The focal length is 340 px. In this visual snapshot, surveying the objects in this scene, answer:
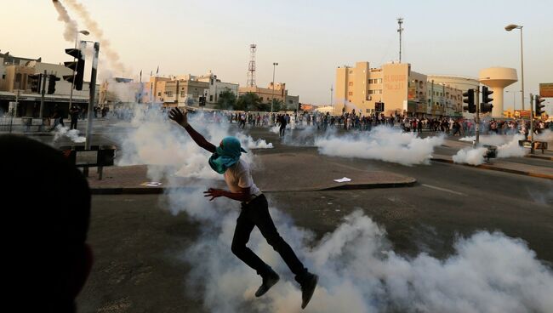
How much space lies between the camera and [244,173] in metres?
3.15

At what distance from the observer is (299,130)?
3281 centimetres

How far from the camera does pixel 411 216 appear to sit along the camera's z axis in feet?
20.3

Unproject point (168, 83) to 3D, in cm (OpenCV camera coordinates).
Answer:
(-2246, -1518, 7025)

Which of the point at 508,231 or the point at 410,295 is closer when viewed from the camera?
the point at 410,295

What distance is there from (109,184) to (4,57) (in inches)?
2403

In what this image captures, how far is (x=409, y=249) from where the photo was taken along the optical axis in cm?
448

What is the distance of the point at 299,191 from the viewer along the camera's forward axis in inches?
318

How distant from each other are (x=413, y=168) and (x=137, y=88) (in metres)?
12.5

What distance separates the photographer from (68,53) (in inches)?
393

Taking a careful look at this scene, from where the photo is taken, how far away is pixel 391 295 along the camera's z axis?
3.27 m

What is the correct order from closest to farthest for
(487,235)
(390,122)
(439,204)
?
(487,235)
(439,204)
(390,122)

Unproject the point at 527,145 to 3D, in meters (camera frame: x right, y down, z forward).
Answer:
(14.11, -0.64, 18.89)

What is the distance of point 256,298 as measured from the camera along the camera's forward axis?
124 inches

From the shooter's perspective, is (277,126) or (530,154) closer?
(530,154)

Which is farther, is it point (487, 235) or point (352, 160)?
point (352, 160)

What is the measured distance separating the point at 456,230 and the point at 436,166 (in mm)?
8854

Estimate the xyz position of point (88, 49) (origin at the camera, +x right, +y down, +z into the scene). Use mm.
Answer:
(-6178, -3516, 11086)

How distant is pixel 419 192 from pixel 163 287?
6.92 metres

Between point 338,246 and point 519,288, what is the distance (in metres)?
1.93

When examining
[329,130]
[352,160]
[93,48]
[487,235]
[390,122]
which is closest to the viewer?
[487,235]

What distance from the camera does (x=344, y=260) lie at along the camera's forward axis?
401cm

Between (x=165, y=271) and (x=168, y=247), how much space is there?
725mm
